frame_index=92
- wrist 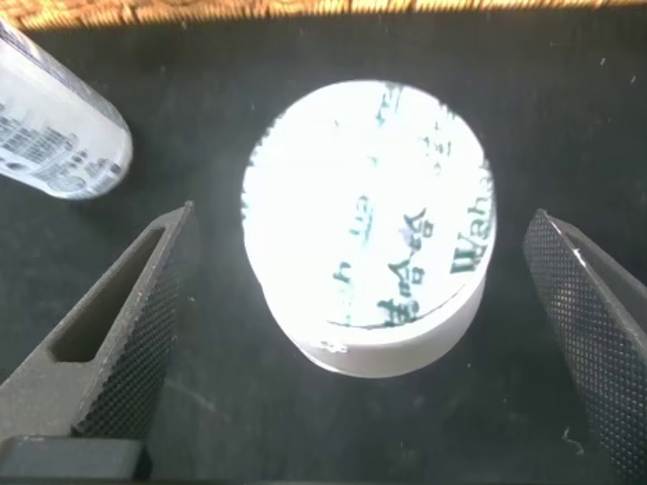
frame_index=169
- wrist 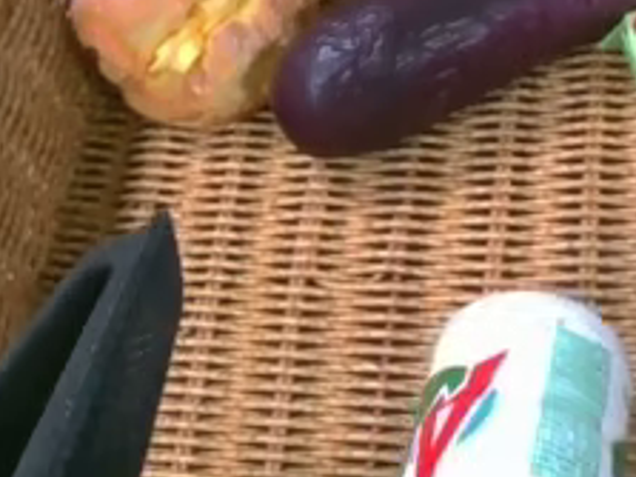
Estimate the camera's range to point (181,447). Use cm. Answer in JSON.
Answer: {"estimate_cm": 27.5}
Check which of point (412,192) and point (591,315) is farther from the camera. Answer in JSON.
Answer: {"estimate": "point (412,192)"}
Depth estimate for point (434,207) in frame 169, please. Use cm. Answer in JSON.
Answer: {"estimate_cm": 29.3}
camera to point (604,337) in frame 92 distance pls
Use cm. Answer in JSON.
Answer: {"estimate_cm": 9.1}
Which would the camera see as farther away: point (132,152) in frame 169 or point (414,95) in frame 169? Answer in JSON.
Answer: {"estimate": "point (132,152) in frame 169"}
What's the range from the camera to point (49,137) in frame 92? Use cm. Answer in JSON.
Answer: {"estimate_cm": 16.7}
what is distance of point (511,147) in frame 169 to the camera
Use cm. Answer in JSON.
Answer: {"estimate_cm": 29.4}
